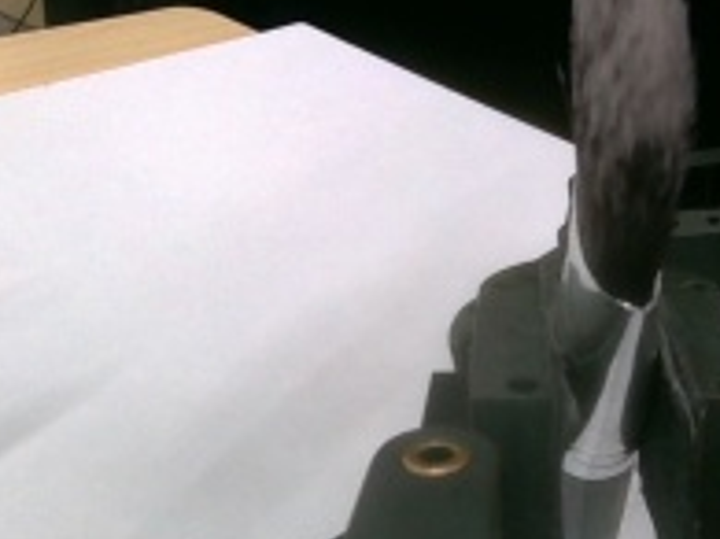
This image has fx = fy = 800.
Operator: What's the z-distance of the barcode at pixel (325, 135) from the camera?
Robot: There isn't a barcode in this view.
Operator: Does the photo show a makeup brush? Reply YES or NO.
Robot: YES
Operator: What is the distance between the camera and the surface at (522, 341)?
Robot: 8.3 cm
